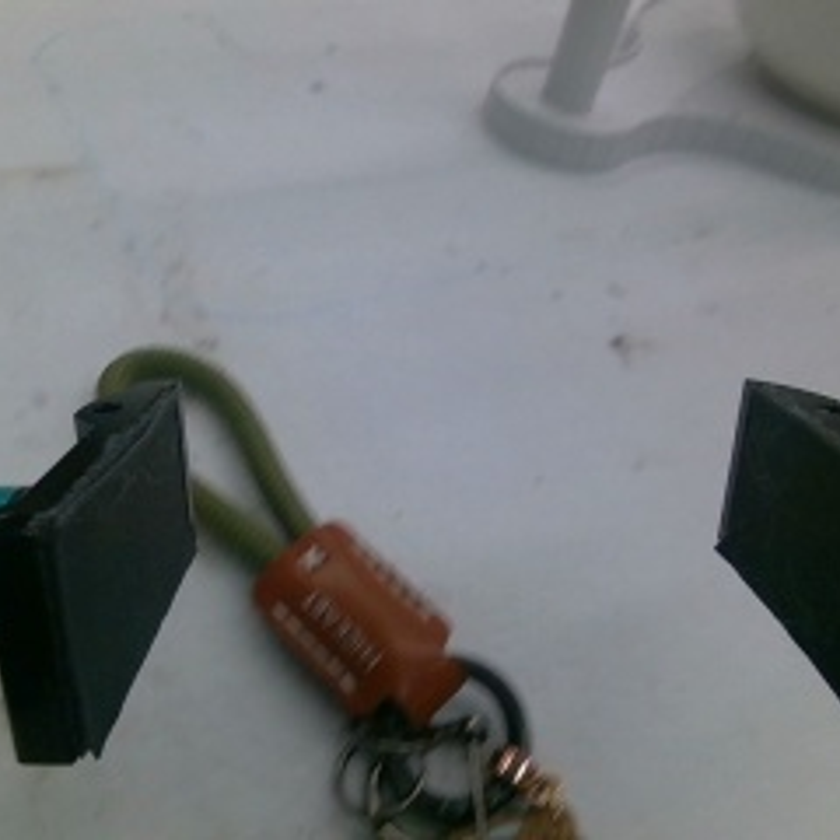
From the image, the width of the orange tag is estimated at 0.02 meters.
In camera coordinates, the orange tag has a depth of 0.14 meters.
